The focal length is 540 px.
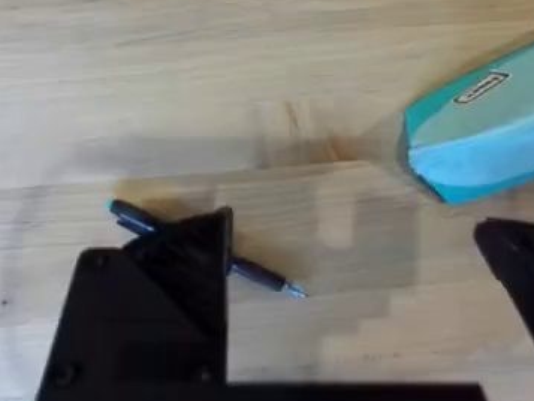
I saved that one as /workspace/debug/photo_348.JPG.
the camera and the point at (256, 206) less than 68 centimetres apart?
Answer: yes
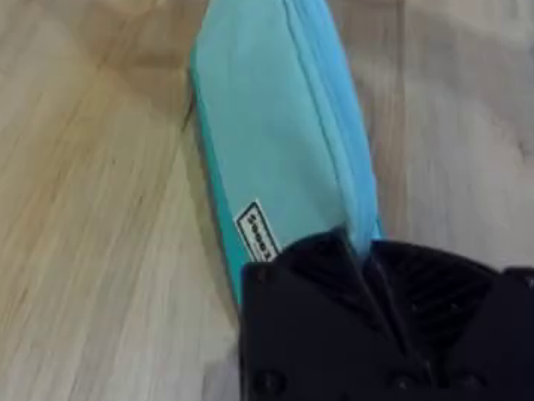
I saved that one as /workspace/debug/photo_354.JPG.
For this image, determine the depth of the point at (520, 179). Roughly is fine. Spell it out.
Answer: thirty-four centimetres
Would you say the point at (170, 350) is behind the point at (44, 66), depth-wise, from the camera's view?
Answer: no
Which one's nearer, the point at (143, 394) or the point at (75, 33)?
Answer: the point at (143, 394)
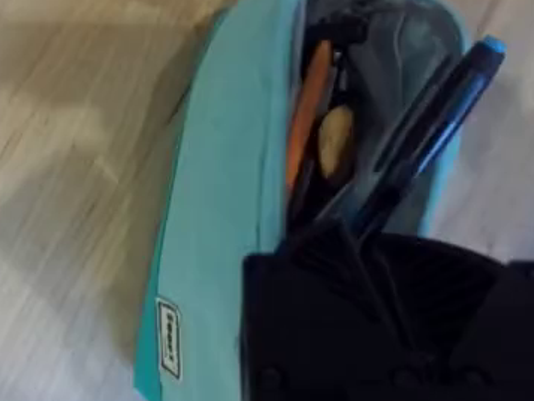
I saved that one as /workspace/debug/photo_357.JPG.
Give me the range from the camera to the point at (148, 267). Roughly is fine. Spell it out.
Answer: twenty-eight centimetres
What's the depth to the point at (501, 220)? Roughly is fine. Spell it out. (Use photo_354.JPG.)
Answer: thirty-two centimetres
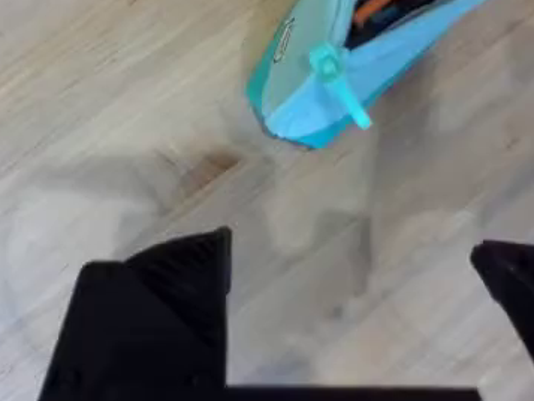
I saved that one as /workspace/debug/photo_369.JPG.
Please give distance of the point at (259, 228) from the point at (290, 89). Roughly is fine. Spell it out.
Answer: eleven centimetres
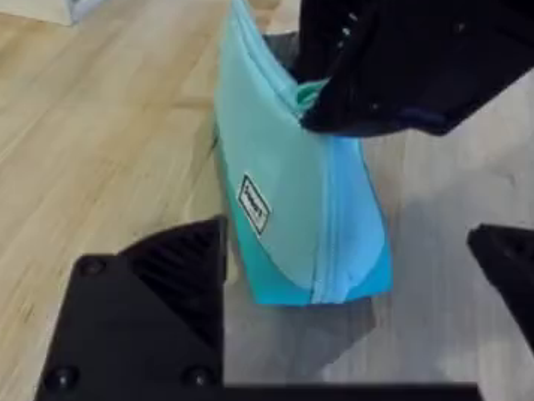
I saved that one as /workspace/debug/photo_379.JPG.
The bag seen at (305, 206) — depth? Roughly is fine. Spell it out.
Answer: twenty-five centimetres
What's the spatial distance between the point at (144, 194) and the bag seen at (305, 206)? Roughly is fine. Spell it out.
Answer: fifteen centimetres
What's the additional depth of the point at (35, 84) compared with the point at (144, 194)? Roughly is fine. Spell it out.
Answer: eight centimetres
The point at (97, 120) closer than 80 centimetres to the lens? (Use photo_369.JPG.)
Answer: yes
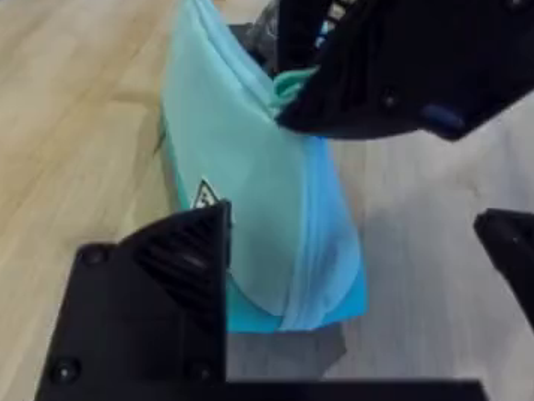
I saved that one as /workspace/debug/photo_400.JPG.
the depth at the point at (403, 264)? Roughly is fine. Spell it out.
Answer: thirty-two centimetres
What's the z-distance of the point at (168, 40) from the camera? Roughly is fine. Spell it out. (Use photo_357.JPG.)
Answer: twenty-seven centimetres
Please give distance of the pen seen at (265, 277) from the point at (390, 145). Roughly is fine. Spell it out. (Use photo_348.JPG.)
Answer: thirteen centimetres
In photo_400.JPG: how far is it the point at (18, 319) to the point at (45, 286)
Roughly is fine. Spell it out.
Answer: two centimetres
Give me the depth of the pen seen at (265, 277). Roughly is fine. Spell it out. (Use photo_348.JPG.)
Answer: thirty-seven centimetres
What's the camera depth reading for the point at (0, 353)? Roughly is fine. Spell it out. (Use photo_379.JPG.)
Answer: twenty-seven centimetres
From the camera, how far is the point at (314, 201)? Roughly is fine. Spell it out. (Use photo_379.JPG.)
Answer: twenty-five centimetres
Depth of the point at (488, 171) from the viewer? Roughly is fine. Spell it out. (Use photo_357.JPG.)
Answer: thirty-four centimetres
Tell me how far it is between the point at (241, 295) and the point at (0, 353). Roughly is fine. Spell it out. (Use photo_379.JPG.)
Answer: thirteen centimetres
